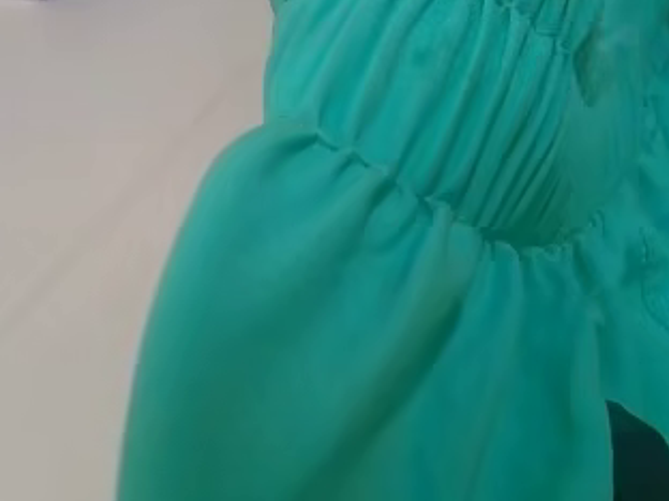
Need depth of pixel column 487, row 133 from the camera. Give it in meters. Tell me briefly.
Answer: Along the camera's viewing axis, pixel column 487, row 133 is 0.08 meters out.
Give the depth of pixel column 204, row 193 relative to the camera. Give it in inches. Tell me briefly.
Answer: Relative to the camera, pixel column 204, row 193 sits at a depth of 3 inches.
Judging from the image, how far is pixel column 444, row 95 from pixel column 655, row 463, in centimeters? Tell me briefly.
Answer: Straight-line distance, pixel column 444, row 95 to pixel column 655, row 463: 4 centimeters.
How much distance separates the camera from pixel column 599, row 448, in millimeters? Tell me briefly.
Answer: Along the camera's viewing axis, pixel column 599, row 448 is 67 millimeters out.
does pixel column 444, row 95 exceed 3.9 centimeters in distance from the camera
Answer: Yep
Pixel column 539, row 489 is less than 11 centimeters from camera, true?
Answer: Yep
